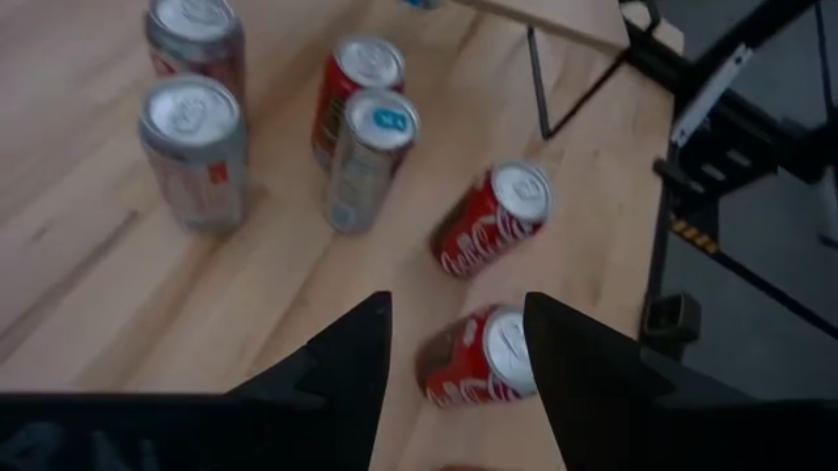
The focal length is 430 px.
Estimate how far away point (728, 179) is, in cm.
74.5
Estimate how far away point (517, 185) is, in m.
0.33
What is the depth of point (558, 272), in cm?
45.8
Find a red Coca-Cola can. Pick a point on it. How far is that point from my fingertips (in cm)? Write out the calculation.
Where the fingertips would meet: at (460, 313), depth: about 11.0 cm
Red Coca-Cola can: at (499, 215), depth: about 31.6 cm
Ahead = object depth - fingertip depth = 31.6 - 11.0 = 20.6 cm
Right of the fingertips: about 4.8 cm
Down from the fingertips: about -3.7 cm
Total distance = sqrt(ahead^2 + right^2 + down^2) = sqrt(20.6^2 + 4.8^2 + (-3.7)^2) = 21.5 cm
